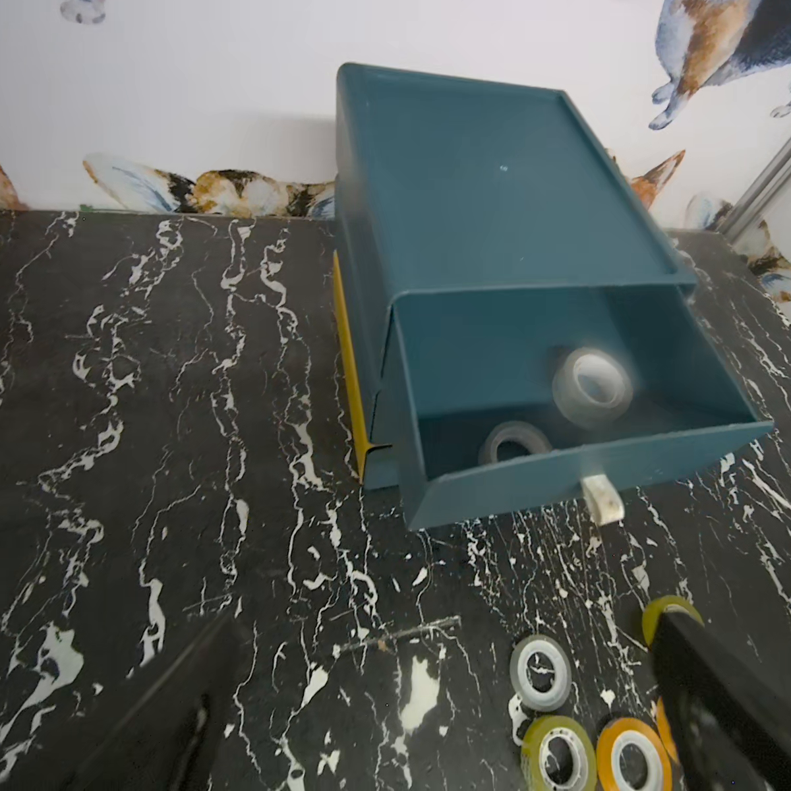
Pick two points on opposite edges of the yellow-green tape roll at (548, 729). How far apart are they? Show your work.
Actual size ≈ 5.1 cm
Opposite edges: (521, 753), (594, 753)
Apparent size = 594 - 521 = 73 px
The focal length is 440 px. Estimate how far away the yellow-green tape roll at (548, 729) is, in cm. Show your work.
Depth = focal length × actual size / apparent size = 440 × 5.1 / 73 = 30.7 cm
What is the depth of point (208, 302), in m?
0.448
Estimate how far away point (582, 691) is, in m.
0.340
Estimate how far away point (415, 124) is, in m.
0.286
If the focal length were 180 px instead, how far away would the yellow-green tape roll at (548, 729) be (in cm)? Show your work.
Depth = focal length × actual size / apparent size = 180 × 5.1 / 73 = 12.6 cm
